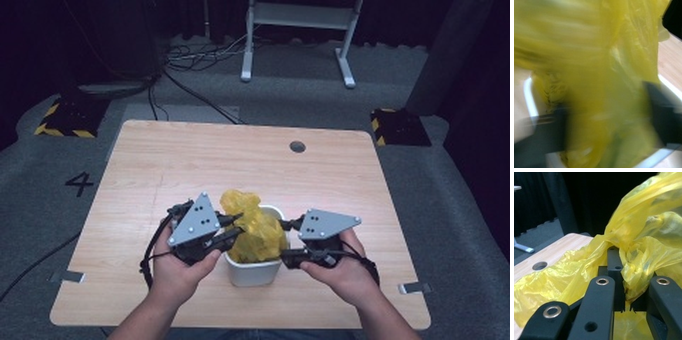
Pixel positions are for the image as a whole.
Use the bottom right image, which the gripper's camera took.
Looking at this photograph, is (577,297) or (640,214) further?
(577,297)

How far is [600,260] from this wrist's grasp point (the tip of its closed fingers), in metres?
0.026

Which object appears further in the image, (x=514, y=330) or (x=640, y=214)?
(x=514, y=330)

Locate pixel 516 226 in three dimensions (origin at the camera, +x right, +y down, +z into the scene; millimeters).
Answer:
(-1169, -430, 2295)

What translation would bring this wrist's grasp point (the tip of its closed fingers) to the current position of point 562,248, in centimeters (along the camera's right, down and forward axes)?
(-16.1, -4.0, 51.8)

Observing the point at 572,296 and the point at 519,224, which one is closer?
the point at 572,296

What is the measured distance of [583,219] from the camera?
5.039 ft

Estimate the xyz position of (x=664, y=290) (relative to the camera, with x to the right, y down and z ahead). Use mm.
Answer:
(30, 16, 67)

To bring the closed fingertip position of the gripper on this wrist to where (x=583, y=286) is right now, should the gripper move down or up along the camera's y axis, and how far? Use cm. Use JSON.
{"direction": "down", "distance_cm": 1.8}

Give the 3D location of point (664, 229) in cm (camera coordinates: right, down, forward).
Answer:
(4.6, -1.8, 10.2)

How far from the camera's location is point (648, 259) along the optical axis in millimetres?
90

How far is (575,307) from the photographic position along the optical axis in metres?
0.071

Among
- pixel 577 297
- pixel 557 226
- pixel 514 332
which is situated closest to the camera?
pixel 577 297

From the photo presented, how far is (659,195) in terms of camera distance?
9.6cm

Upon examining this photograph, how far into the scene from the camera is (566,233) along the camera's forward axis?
66.37 inches

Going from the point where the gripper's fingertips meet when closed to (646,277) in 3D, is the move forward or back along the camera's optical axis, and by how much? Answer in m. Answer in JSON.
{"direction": "back", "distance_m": 0.029}

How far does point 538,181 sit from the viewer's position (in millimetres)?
2409

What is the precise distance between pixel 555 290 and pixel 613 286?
0.351 ft

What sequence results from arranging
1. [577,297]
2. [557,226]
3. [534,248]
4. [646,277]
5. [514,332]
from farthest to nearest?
[557,226]
[534,248]
[514,332]
[577,297]
[646,277]

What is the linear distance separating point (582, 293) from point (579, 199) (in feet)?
4.649

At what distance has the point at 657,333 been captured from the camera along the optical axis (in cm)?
6.8

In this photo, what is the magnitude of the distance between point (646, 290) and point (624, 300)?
0.014 meters

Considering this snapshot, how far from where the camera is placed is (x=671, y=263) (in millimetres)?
88

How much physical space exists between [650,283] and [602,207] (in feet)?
4.230

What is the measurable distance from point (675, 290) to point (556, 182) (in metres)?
1.551

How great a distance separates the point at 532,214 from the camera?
247.9 centimetres

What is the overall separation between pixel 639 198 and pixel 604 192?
1189 mm
